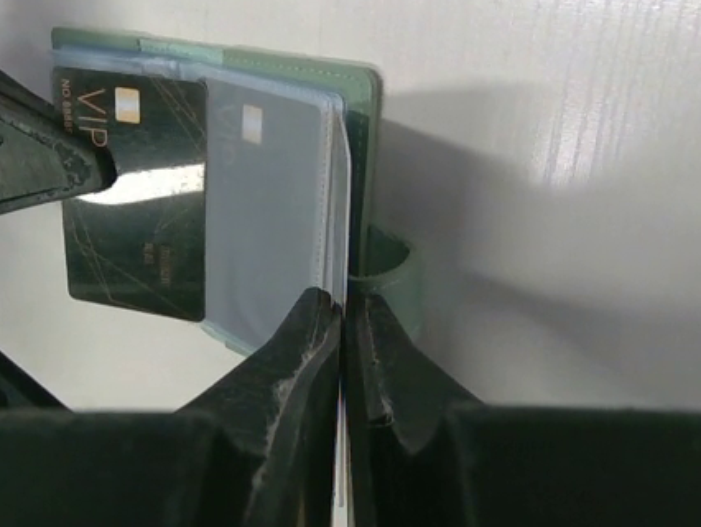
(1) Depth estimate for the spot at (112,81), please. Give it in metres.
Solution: About 0.206 m from the camera.
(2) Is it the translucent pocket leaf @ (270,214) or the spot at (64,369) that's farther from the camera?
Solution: I think the spot at (64,369).
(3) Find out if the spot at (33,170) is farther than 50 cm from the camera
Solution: No
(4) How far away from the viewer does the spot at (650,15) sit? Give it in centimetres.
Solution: I'd say 12.1 cm.
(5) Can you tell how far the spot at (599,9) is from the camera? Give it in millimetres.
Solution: Around 126 mm.
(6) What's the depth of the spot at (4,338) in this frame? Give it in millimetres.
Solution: That's 373 mm.
